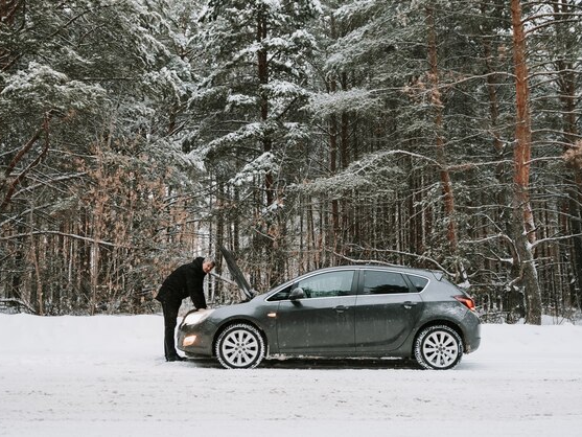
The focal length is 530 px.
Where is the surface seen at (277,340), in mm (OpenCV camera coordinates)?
(-208, 1868, 8174)

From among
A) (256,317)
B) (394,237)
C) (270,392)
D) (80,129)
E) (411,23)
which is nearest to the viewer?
(270,392)

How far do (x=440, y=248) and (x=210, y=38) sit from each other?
432 inches

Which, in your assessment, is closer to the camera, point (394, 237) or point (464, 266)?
point (464, 266)

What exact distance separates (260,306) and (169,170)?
7374 mm

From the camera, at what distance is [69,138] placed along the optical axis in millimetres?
15244

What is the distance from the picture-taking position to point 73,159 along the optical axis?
1563 centimetres

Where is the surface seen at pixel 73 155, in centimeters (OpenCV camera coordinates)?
(-608, -177, 1496)

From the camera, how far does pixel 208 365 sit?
8.58 metres

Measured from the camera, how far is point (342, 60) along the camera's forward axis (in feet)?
61.3

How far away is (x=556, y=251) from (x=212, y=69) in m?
26.5

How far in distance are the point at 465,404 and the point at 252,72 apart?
54.9ft

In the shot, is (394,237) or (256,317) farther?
(394,237)

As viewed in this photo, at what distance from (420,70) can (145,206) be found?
32.9 feet

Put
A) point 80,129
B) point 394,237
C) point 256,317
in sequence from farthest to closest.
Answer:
1. point 394,237
2. point 80,129
3. point 256,317

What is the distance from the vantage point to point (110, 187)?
518 inches

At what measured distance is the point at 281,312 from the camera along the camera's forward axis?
8.24 metres

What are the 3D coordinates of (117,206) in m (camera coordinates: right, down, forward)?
(-4.30, -0.30, 13.23)

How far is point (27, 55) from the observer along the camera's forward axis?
14344 millimetres

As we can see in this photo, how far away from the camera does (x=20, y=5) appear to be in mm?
14048

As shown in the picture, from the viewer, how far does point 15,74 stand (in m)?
12.0

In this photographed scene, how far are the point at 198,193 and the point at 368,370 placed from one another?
13.9 m
